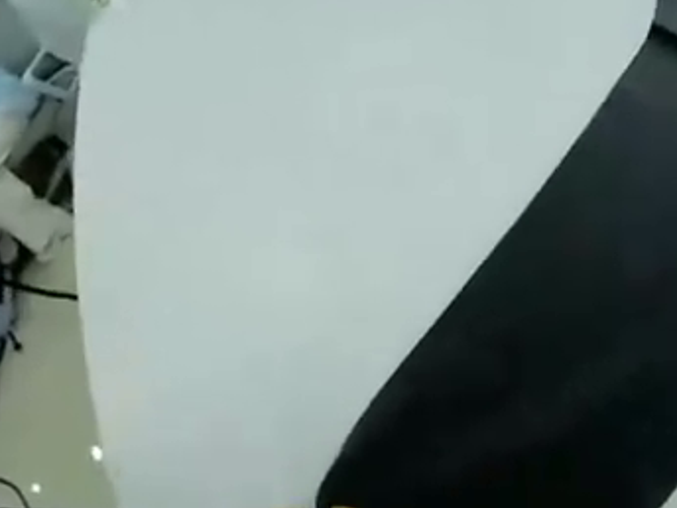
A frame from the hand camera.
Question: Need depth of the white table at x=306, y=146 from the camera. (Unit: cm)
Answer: about 20.0cm

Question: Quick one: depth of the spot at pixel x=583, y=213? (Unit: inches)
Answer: about 5.1in

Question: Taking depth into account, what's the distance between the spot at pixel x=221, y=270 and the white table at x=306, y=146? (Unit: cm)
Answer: about 7.2cm

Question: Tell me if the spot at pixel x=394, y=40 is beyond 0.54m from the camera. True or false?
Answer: false

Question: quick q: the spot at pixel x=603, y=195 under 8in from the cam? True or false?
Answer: true

